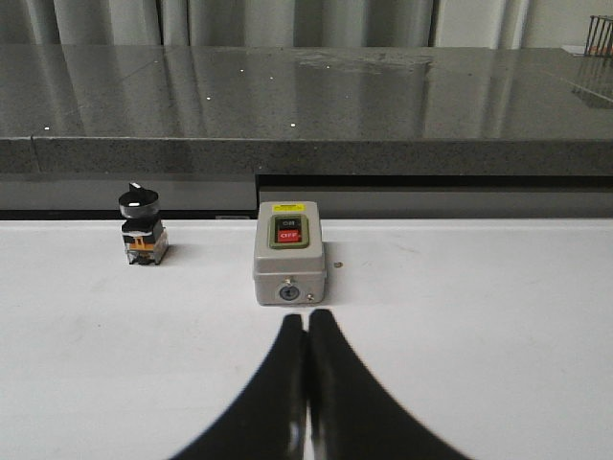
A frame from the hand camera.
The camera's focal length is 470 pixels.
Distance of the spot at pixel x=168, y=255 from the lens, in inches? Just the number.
18

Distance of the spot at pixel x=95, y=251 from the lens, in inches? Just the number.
19

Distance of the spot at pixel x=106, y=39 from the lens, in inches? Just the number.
42

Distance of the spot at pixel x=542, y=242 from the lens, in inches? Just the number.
19

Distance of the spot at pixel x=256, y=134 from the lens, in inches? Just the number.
20

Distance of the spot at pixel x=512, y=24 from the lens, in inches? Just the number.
40

